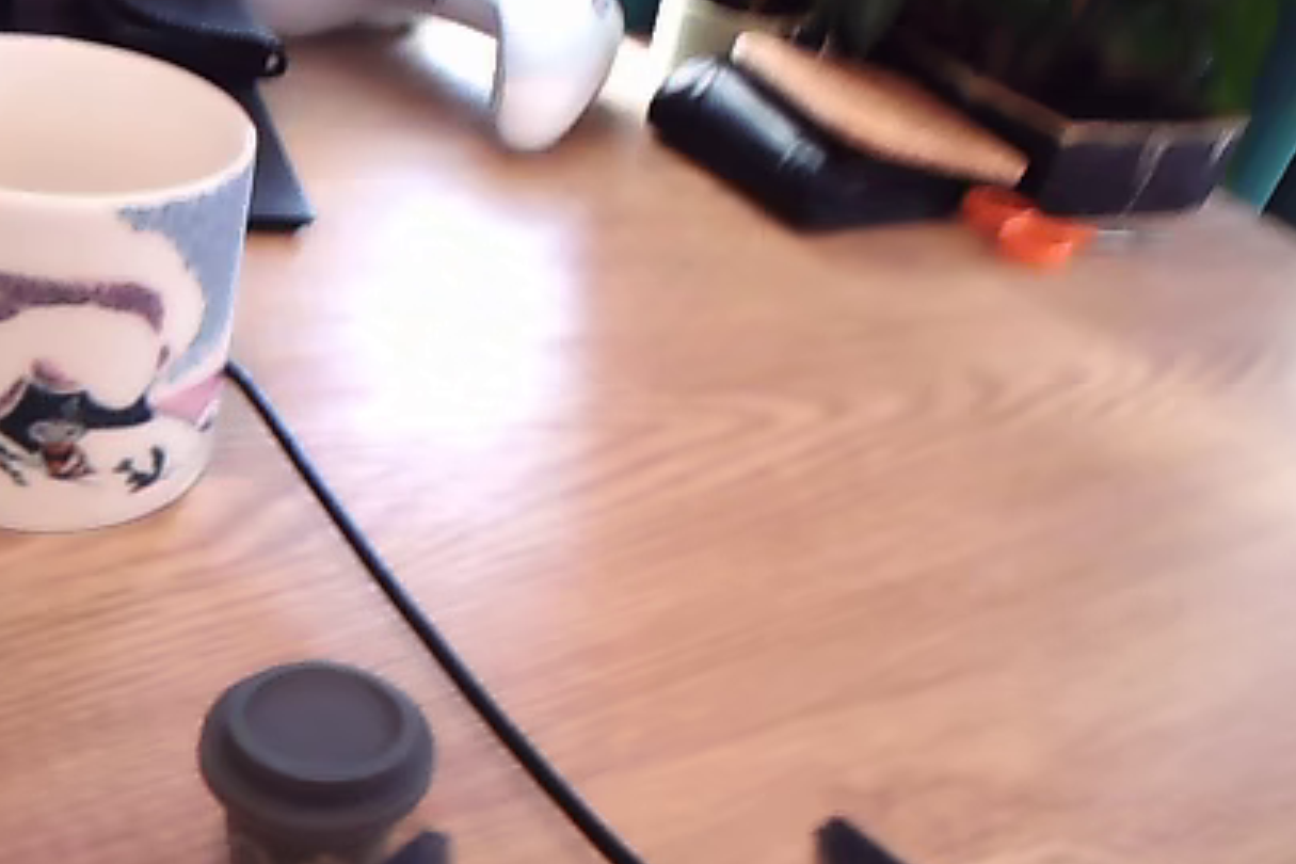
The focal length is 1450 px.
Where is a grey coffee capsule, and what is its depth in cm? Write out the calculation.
Location: (312, 788)
Edges: (224, 835), (409, 697)
Size in pixels = sqrt((409 - 224)^2 + (835 - 697)^2) = 231 px
Actual size ≈ 3.4 cm
Depth = focal length * actual size / size in pixels = 1450 * 3.4 / 231 = 21.3 cm
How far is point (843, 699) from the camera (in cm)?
31.1
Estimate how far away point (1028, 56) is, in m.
0.620
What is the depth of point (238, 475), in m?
0.334
